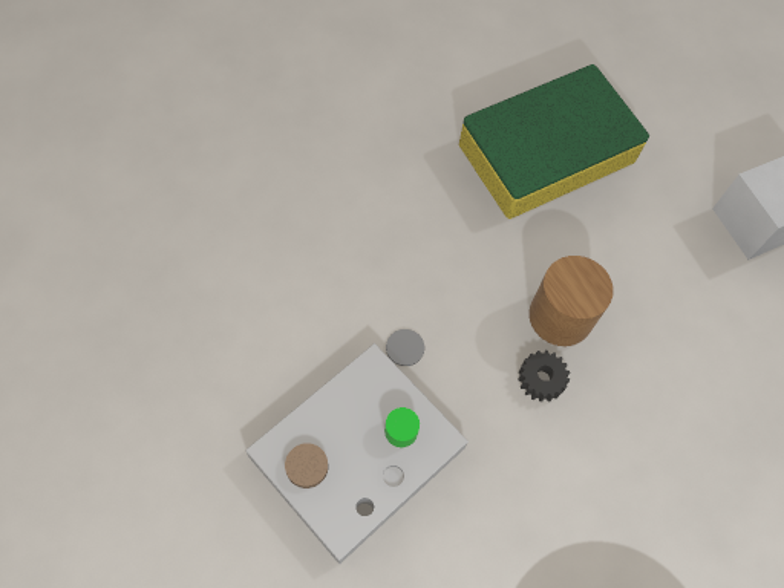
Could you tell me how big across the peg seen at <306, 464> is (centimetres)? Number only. 2.5
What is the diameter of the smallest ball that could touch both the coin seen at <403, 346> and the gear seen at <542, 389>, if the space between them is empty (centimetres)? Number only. 6.3
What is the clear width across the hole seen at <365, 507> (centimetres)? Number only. 1.1
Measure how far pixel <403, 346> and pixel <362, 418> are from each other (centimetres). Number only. 6.2
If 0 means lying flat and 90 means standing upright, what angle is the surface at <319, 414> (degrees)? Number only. 0
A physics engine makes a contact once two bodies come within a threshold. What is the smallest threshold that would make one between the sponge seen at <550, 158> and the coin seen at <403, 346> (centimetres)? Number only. 11.1
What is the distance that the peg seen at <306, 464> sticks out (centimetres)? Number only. 0.7
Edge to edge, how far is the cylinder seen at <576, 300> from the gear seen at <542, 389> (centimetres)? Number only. 1.0
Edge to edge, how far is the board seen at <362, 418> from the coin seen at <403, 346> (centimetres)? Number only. 0.5
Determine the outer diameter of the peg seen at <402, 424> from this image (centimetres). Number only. 2.1
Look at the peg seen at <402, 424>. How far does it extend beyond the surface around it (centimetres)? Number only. 1.6
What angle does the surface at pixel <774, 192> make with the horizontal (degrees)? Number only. 0
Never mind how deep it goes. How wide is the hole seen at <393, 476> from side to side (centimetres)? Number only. 1.3
